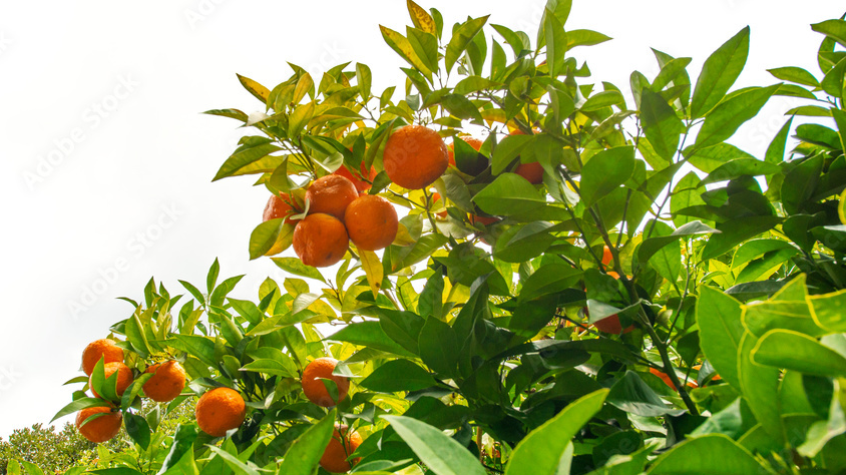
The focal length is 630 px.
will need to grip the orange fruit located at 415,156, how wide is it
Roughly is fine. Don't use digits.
Eight centimetres.

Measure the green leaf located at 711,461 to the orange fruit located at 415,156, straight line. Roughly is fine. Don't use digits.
Forty-eight centimetres.

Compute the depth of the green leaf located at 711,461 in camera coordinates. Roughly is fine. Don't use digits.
Thirty-eight centimetres.

